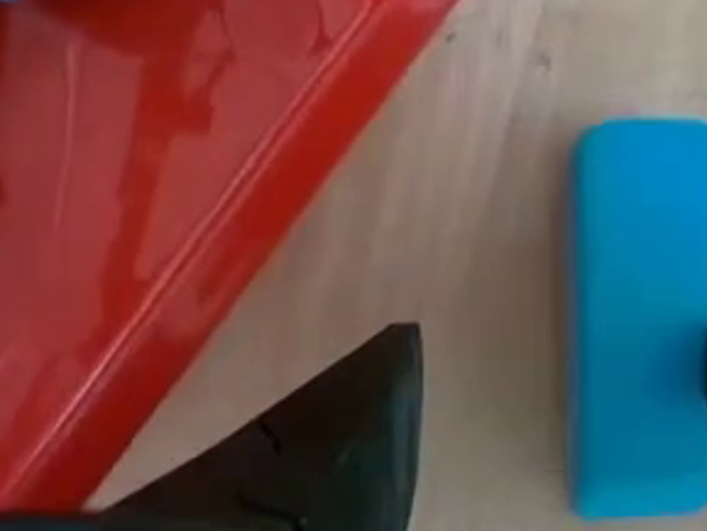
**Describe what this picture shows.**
A close view from above shows a pale wooden surface with a shiny red object at the upper left, a blue block with rounded corners at the right, and a dark gripper part at the bottom.

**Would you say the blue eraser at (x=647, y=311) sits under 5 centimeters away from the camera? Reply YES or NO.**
NO

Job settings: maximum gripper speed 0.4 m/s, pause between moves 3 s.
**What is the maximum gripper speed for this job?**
The maximum gripper speed is 0.4 m/s.

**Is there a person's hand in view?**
No, there is no hand in view.

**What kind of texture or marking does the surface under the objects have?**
It has a faint, streaky wood grain.

